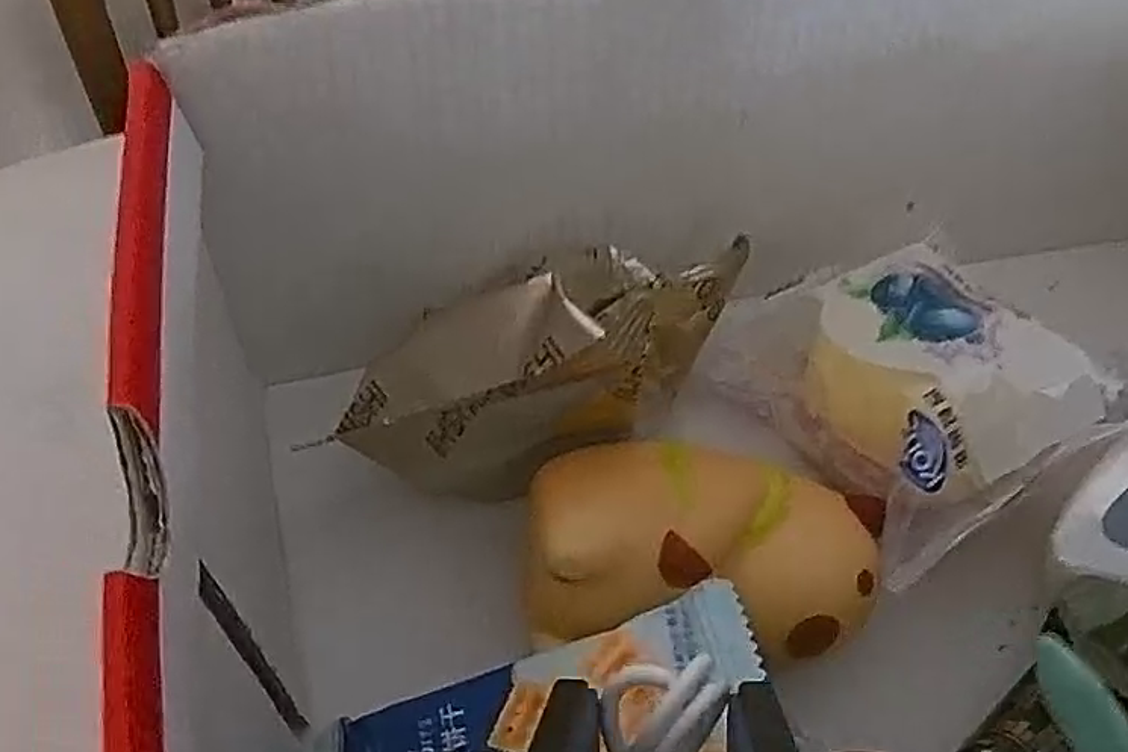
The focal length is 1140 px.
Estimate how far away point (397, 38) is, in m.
0.214
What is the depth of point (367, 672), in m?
0.238
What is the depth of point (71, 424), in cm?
27.5
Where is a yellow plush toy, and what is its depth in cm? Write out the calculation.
Pixel: (636, 525)
Endpoints: (528, 535), (878, 566)
Size in pixels = sqrt((878 - 528)**2 + (566 - 535)**2) = 351 px
Actual size ~ 6.9 cm
Depth = focal length * actual size / size in pixels = 1140 * 6.9 / 351 = 22.4 cm
